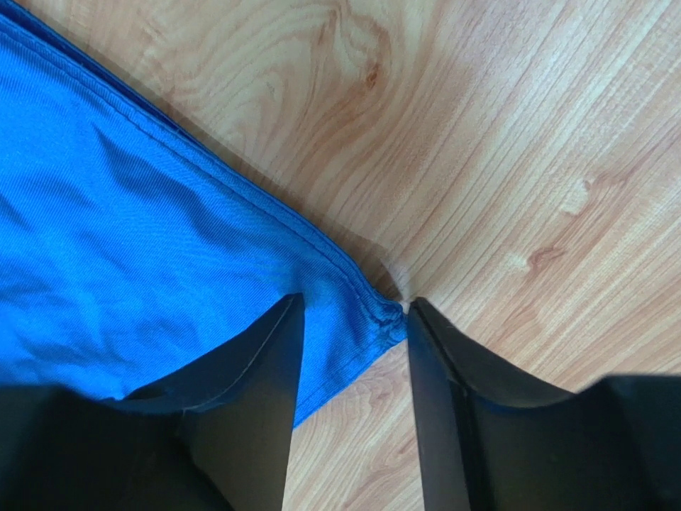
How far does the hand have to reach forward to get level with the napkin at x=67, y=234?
1.7 cm
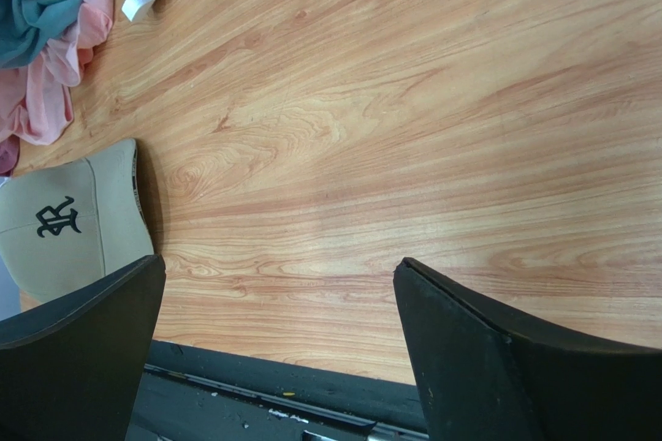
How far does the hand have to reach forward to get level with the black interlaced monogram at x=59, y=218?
19.2 cm
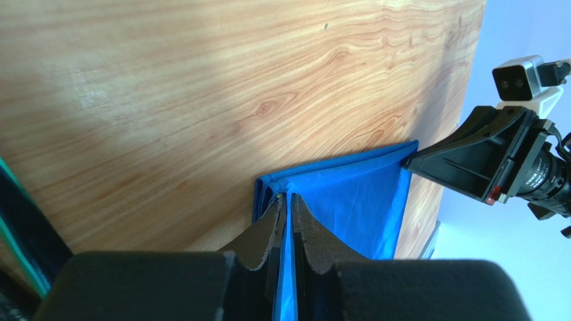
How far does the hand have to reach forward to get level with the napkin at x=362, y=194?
5.7 cm
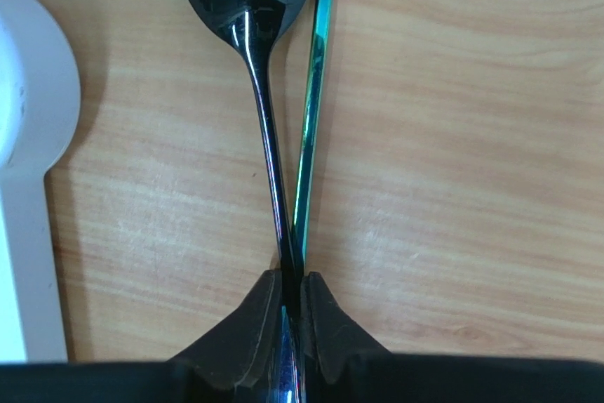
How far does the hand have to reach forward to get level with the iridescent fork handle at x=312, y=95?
3.5 cm
